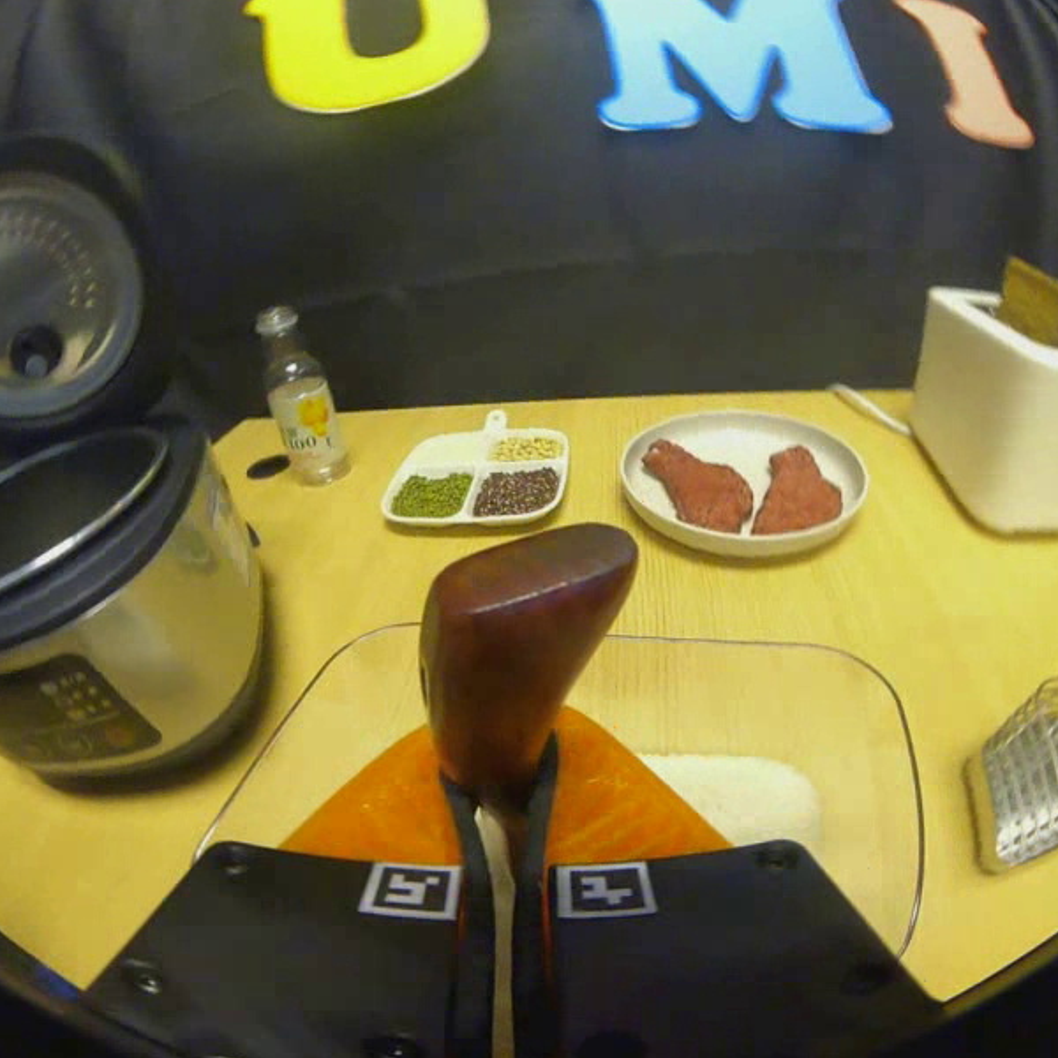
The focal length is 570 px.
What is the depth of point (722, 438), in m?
0.504
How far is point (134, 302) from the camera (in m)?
0.297
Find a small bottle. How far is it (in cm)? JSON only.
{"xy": [300, 401], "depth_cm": 50.7}
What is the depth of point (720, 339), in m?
0.636
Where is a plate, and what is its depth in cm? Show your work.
Pixel: (450, 454)
Endpoints: (398, 469), (569, 465)
Size in the image = √((569 - 398)² + (469 - 465)²) = 171 px
True size ≈ 16.4 cm
Depth = focal length · true size / size in the image = 570 · 16.4 / 171 = 54.7 cm
